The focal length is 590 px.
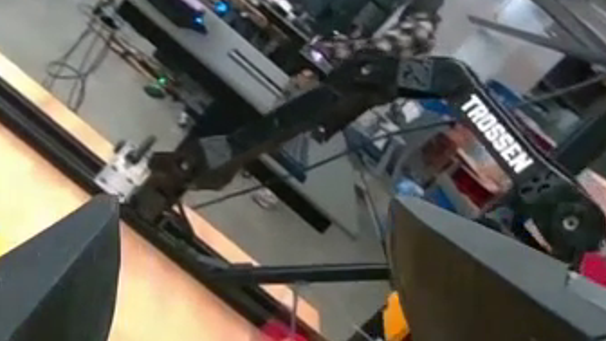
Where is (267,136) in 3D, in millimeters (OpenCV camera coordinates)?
(-46, -43, 739)

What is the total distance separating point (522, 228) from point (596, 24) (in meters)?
4.889

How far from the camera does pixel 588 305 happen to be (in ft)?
0.238

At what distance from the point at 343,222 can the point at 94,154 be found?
67.2 centimetres

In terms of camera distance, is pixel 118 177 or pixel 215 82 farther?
pixel 215 82

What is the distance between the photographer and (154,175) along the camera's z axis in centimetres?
79.7

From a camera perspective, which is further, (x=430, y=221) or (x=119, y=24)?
(x=119, y=24)

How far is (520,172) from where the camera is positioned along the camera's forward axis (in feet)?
2.061

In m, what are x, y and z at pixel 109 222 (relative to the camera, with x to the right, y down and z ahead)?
(-0.031, 0.008, 0.090)

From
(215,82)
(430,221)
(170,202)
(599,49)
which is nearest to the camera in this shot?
(430,221)

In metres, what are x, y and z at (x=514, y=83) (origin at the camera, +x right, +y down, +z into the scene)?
(1.711, -0.724, 5.132)

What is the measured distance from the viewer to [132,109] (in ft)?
10.932

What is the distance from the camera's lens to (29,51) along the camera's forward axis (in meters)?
3.026

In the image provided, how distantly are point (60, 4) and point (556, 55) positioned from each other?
391.2 centimetres

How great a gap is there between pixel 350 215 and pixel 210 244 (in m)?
0.566

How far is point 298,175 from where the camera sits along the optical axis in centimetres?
134.3

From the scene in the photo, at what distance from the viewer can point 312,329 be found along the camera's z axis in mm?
920

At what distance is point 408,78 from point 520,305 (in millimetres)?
613

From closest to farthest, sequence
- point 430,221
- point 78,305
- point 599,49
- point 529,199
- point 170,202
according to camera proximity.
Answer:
point 78,305 → point 430,221 → point 529,199 → point 170,202 → point 599,49

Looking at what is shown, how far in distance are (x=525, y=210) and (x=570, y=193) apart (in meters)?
0.042

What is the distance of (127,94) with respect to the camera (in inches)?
135.32

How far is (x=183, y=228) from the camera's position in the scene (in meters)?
0.847

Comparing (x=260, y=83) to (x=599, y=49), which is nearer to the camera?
(x=260, y=83)
